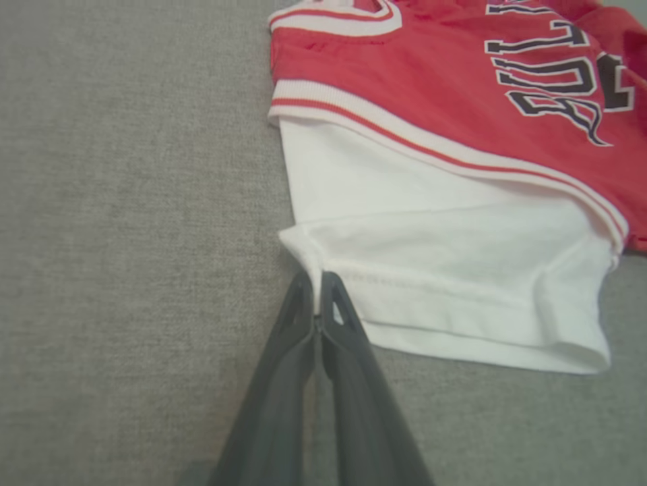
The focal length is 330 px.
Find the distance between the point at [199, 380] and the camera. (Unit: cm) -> 8.7
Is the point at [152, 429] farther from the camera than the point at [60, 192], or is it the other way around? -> point at [60, 192]
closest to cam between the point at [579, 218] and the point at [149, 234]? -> point at [149, 234]
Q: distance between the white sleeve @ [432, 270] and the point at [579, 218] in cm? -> 6.9
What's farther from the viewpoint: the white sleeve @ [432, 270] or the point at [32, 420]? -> white sleeve @ [432, 270]
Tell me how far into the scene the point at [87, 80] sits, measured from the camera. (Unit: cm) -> 13.2
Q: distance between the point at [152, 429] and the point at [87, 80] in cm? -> 13.3
